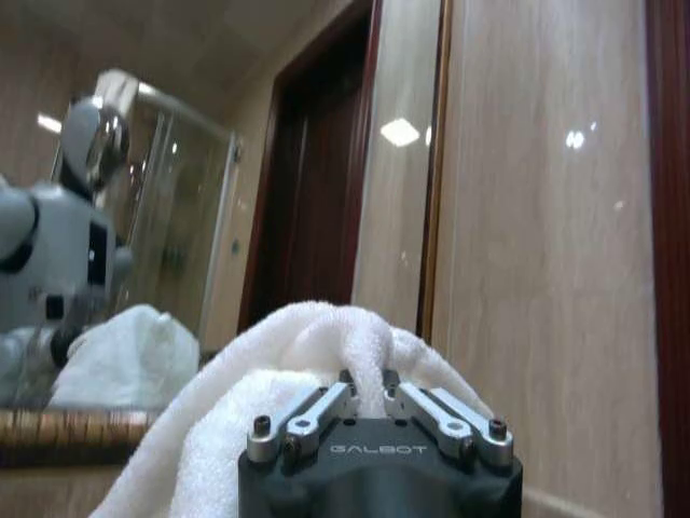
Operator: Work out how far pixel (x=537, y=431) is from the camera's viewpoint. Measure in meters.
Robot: 0.651 meters
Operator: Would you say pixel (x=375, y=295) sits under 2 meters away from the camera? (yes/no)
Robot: yes
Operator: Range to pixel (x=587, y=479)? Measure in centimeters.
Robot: 58.2 centimeters
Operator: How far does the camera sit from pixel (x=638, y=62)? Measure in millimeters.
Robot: 657 millimeters
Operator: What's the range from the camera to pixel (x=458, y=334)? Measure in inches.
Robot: 31.9 inches
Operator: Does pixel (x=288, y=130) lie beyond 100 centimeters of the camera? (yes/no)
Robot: yes
